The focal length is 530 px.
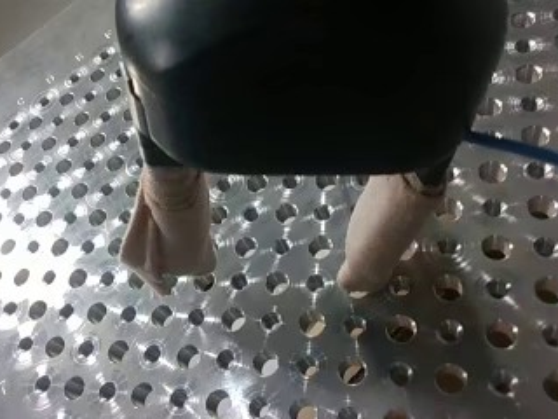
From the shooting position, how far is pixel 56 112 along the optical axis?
0.264 meters

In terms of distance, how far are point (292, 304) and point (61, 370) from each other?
8.8cm

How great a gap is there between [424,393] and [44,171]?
19.1 cm

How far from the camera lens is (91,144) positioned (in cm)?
24.7

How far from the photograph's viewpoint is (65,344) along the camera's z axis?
194 millimetres

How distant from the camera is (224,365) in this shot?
0.569 ft

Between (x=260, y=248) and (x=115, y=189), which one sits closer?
(x=260, y=248)

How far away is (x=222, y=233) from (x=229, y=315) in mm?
34

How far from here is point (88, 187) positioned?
0.232m

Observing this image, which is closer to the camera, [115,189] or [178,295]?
[178,295]

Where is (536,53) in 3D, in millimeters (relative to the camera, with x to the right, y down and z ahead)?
(95, -58, 204)

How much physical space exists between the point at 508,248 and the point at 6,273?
0.195m

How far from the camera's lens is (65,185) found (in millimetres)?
236

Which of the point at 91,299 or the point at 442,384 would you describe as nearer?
the point at 442,384

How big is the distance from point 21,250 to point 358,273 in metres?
0.149

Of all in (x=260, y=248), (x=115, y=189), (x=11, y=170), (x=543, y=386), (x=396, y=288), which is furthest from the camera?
(x=11, y=170)

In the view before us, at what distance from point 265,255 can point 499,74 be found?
4.33 inches

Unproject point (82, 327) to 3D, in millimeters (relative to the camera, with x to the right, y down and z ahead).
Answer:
(-74, 44, 196)

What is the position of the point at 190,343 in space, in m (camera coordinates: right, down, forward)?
(-0.030, 0.046, 0.181)

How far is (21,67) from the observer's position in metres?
0.293

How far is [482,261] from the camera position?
6.66 inches

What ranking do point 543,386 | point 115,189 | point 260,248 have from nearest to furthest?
point 543,386
point 260,248
point 115,189

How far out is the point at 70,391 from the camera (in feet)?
0.601
